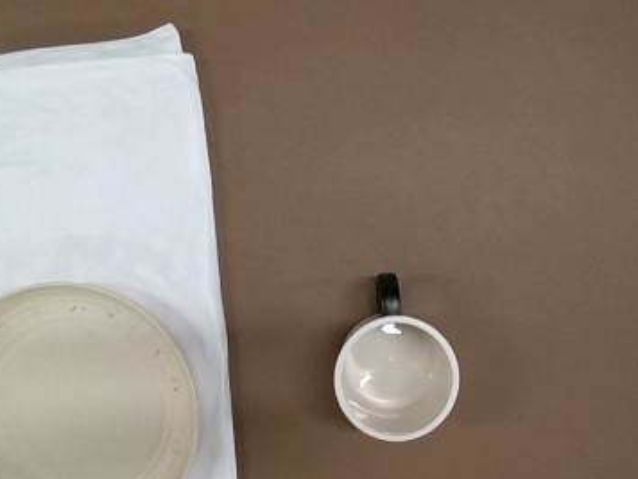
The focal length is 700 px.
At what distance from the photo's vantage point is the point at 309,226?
0.605 m

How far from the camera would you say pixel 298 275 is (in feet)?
1.984

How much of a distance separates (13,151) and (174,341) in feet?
0.693

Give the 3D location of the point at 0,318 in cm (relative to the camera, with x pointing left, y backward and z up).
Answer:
(26.7, -59.6, -6.7)

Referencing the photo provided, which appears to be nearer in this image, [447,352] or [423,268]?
[447,352]

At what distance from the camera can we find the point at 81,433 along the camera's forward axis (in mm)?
602

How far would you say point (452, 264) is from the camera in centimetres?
59.9

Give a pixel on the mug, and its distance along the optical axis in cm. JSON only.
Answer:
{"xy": [396, 375], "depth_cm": 59.4}

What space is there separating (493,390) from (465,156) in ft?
0.674

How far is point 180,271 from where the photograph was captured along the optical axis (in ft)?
1.977

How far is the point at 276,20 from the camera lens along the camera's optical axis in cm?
60.9

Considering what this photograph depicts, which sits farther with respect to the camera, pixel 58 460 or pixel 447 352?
pixel 58 460

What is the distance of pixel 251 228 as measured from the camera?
0.607m

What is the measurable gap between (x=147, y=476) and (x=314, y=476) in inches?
5.66

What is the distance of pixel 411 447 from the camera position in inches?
23.54

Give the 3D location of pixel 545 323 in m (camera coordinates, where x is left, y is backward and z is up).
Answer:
(-0.199, -0.594, -0.074)

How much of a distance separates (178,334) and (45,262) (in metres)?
0.129
